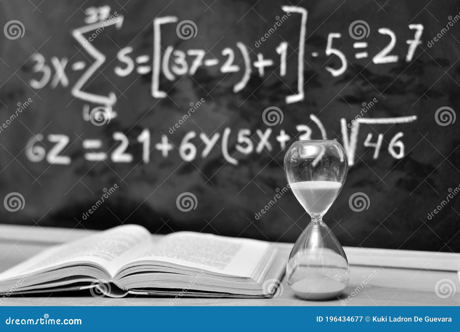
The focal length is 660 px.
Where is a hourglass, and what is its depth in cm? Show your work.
Pixel: (317, 239)
Endpoints: (314, 141), (318, 298)
Span in pixels = sqrt((318 - 314)^2 + (298 - 141)^2) = 157 px
Physical span: about 13.9 cm
Depth = focal length * physical span / span in pixels = 660 * 13.9 / 157 = 58.4 cm
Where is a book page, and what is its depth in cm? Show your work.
Pixel: (205, 252)
Endpoints: (132, 251), (263, 255)
Span in pixels = sqrt((263 - 132)^2 + (255 - 251)^2) = 131 px
Physical span: about 13.0 cm
Depth = focal length * physical span / span in pixels = 660 * 13.0 / 131 = 65.5 cm
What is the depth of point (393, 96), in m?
0.744
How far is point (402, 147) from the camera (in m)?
0.743
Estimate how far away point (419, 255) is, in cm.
73.3
